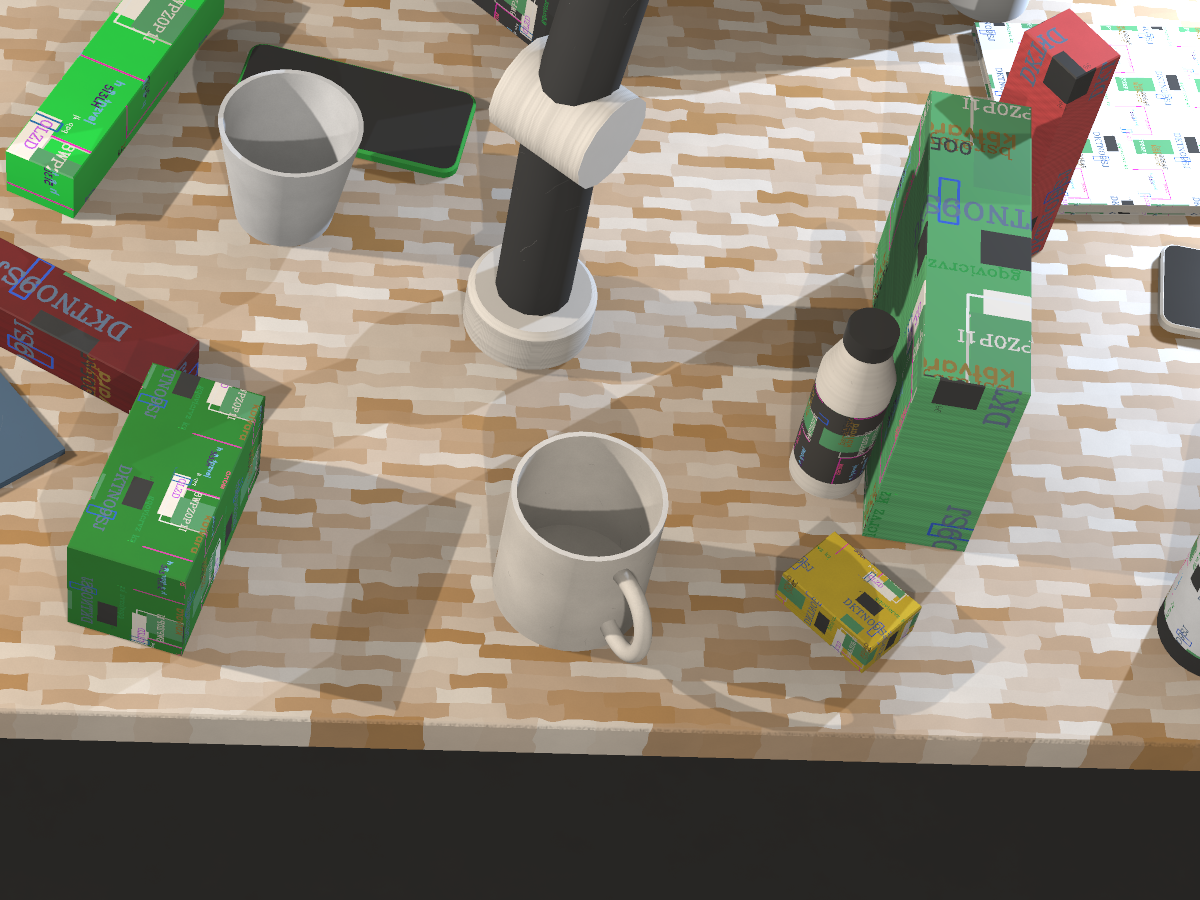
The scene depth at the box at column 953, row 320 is 1.6 meters.
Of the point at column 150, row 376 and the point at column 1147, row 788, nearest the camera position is the point at column 150, row 376.
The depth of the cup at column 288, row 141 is 1.8 meters.
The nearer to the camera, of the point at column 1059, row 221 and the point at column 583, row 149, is the point at column 583, row 149.
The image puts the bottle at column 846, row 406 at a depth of 1.7 meters.
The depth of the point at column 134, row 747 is 2.6 meters.
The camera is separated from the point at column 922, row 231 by 1.7 meters.
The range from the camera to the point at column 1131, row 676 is 1.7 meters.
